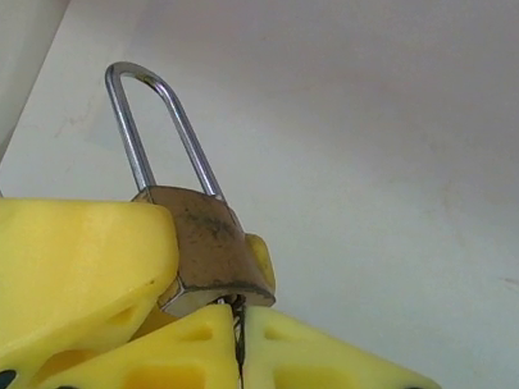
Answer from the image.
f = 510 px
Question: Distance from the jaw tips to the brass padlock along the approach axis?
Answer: 0.8 centimeters from the fingertips.

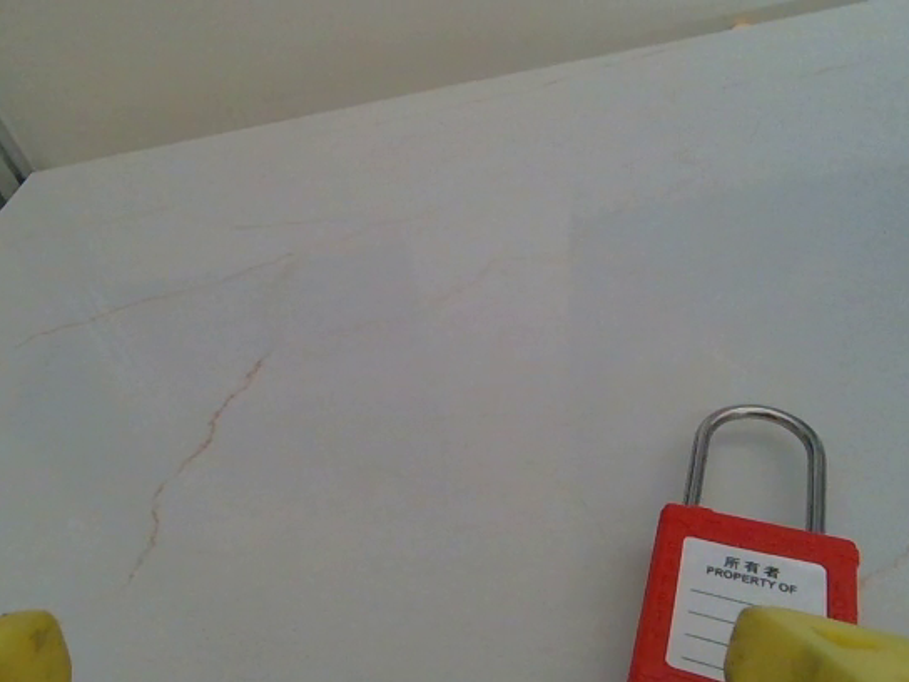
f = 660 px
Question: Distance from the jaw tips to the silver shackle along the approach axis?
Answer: 9.1 centimeters from the fingertips.

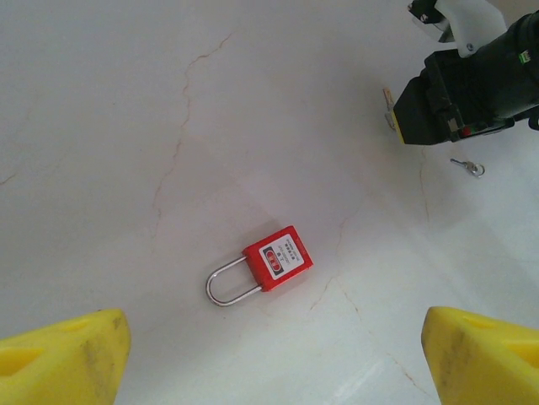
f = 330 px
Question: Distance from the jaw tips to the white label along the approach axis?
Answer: 15.2 centimeters from the fingertips.

